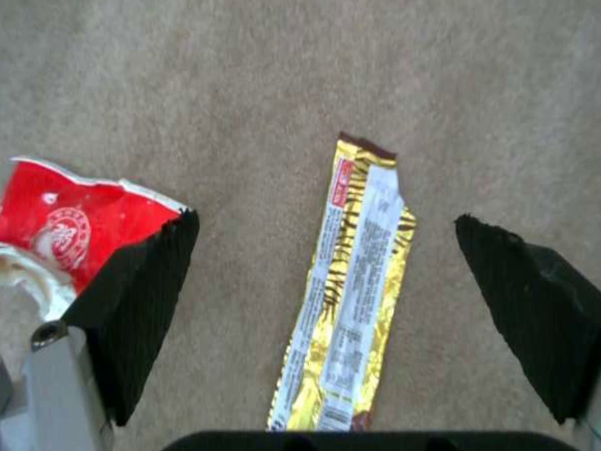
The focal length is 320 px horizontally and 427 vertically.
Tell me by how much the spot at [302, 413] is farther from the camera than the spot at [43, 373]. In millimetres, please. Return JSON.
Answer:
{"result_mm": 181}
Please tell me the depth of the spot at [39, 409] as seen from the camera. In millimetres, please. Return JSON.
Answer:
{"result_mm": 57}
From the spot at [292, 134], how far is the spot at [57, 143] (millimetres)? Return JSON.
Answer:
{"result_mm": 219}
Checking: how far is the spot at [57, 143] from my camera right now (millimetres)? Return JSON.
Answer:
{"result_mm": 296}
What's the distance to the spot at [399, 297] from the camera position (millimetres)? Return JSON.
Answer:
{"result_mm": 256}
Could you tell me how far apart the spot at [175, 79] and the spot at [399, 297] really are (millimetres)? Return JSON.
Answer:
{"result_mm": 246}
So how far away from us is the spot at [175, 79] in this picture (millimetres)? Return JSON.
Answer:
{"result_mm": 295}
At what distance from the camera does the spot at [292, 134] appear (millimetres)? Return JSON.
Answer:
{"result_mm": 280}
